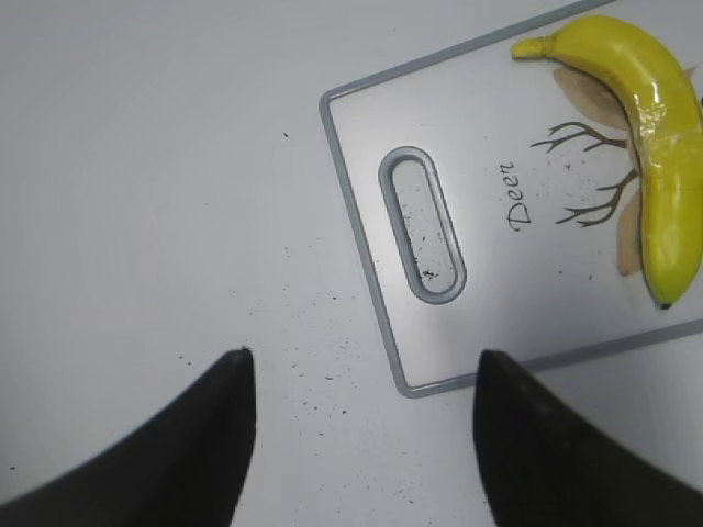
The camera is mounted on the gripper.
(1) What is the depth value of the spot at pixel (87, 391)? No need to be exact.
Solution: 42 cm or so.
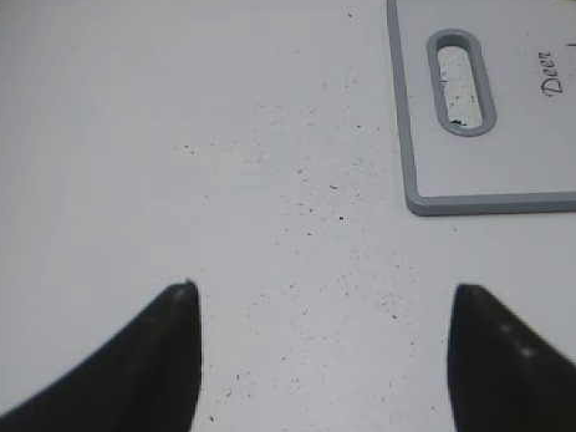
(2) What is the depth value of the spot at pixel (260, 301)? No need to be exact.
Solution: 37 cm or so.
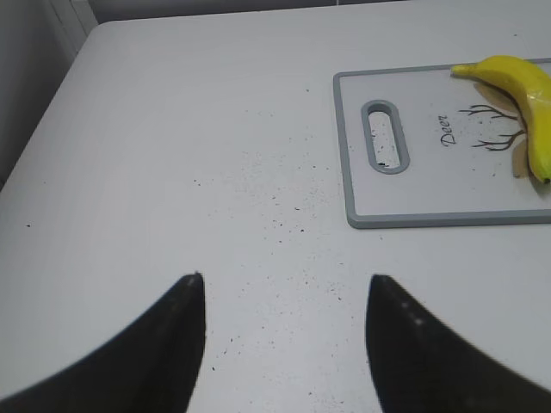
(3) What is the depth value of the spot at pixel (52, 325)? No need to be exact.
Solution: 36 cm or so.
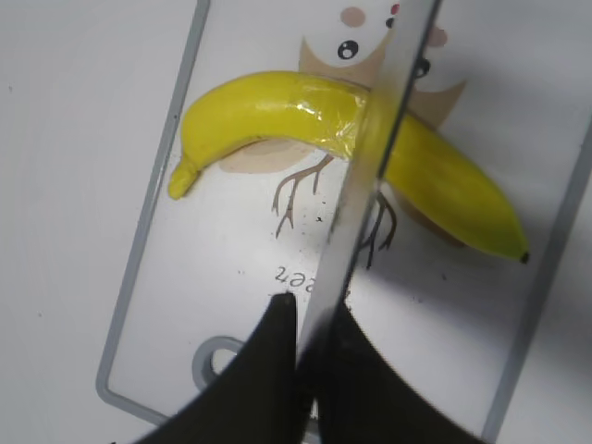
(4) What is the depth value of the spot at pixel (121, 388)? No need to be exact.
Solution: 28 cm or so.
